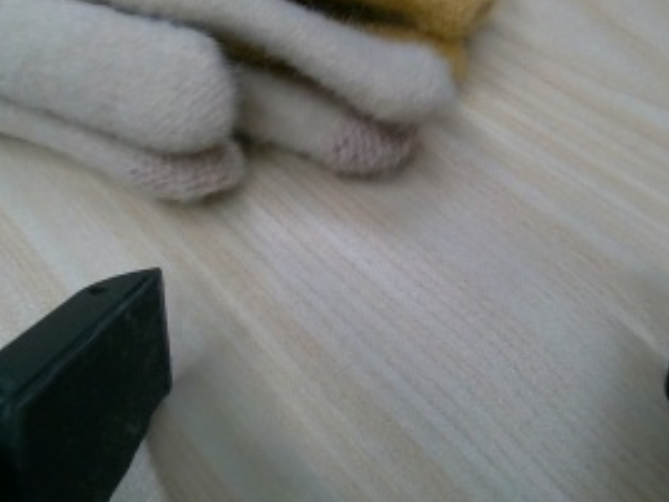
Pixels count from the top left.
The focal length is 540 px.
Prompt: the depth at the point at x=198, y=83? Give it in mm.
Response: approximately 99 mm

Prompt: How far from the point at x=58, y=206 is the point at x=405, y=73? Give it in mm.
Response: approximately 79 mm

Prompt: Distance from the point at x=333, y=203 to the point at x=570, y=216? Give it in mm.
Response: approximately 51 mm

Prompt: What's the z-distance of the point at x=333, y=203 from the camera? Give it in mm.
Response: approximately 118 mm

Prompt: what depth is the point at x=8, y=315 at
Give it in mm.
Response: approximately 109 mm

